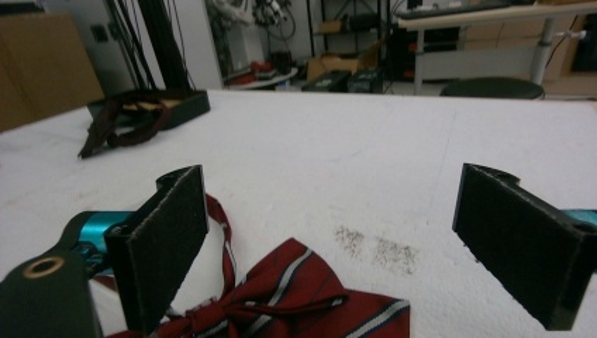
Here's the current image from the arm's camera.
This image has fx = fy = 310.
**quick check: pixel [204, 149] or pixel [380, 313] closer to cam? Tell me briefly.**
In the depth comparison of pixel [204, 149] and pixel [380, 313], the closer one is pixel [380, 313].

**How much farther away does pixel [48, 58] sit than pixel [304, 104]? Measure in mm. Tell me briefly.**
With pixel [304, 104] set to zero depth, pixel [48, 58] sits at 1042 millimetres.

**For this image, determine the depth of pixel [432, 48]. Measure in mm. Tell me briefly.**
Pixel [432, 48] has a depth from the camera of 2420 millimetres.

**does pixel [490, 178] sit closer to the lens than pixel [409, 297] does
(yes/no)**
Yes

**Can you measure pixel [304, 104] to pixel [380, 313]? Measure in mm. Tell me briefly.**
The distance from pixel [304, 104] to pixel [380, 313] is 342 millimetres.

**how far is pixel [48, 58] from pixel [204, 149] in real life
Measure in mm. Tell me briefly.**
The estimated distance from pixel [48, 58] to pixel [204, 149] is 1678 millimetres.

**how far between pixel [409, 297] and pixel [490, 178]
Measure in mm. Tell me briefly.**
Pixel [409, 297] and pixel [490, 178] sit about 90 millimetres from each other.

